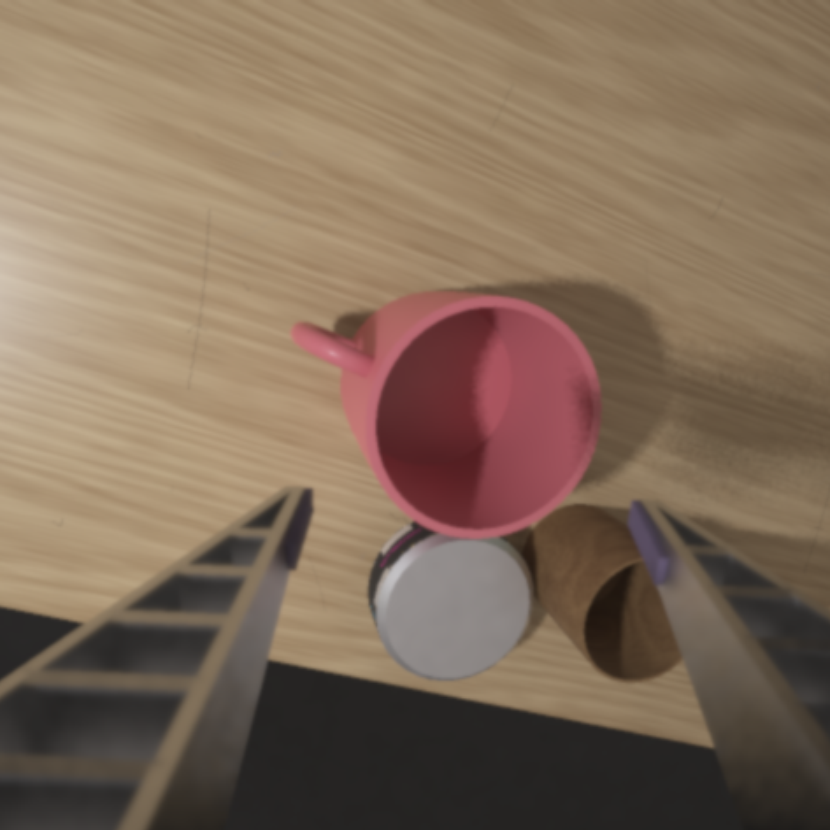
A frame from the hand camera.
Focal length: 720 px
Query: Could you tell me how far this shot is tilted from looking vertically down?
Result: 18 deg
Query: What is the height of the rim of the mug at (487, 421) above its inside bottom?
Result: 9 centimeters
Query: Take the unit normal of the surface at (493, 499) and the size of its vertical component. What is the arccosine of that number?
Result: 89 deg
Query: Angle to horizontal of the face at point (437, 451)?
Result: 0 deg
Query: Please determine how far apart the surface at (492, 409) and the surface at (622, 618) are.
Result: 14 centimeters
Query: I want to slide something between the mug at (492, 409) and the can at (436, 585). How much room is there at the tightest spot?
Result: 2 centimeters
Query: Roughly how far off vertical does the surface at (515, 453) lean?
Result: 2 deg
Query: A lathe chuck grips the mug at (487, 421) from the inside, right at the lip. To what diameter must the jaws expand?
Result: 9 centimeters
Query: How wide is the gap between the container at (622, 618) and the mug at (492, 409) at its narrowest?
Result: 5 centimeters
